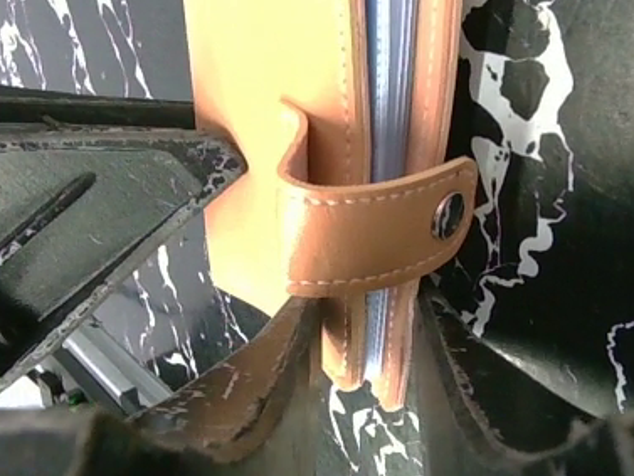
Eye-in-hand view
(1) Work out which of the snapped strap at (x=372, y=229) and the surface at (x=145, y=93) is closer to the camera.
Solution: the snapped strap at (x=372, y=229)
(2) How far back from the lens is the card holder at (x=263, y=27)?
Solution: approx. 13.1 cm
(3) is the surface at (x=528, y=66) behind the surface at (x=47, y=374) depth-wise
Solution: no
(4) Not the pixel distance, the real one: how far is the surface at (x=29, y=217) from the card holder at (x=263, y=27)?
Solution: approx. 7.4 cm
(5) From the camera, how far is the surface at (x=535, y=194)?
Solution: approx. 11.7 cm
